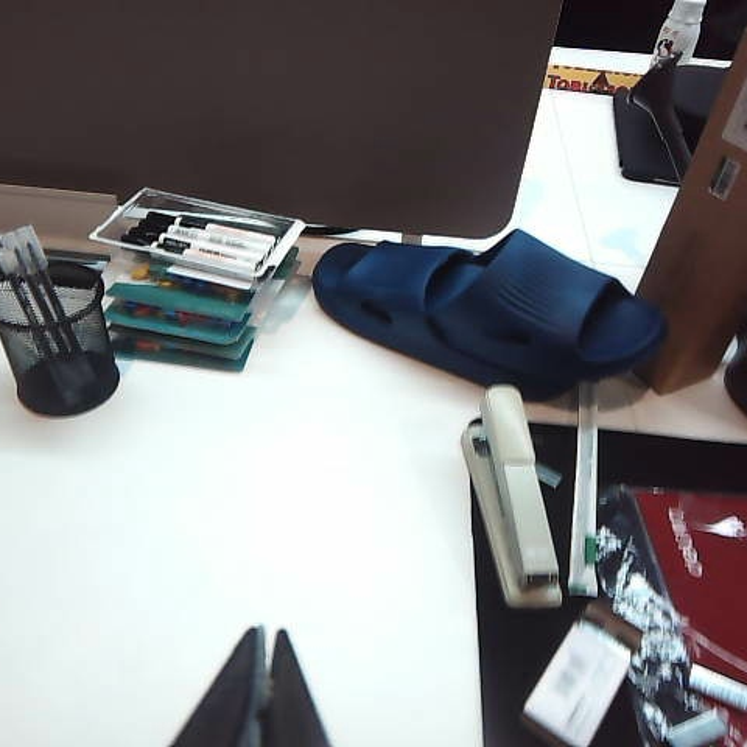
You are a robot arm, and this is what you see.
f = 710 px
Need the dark cup near 59,354's length.
A. 19.7 cm
B. 10.8 cm
C. 35.8 cm
D. 6.0 cm
B
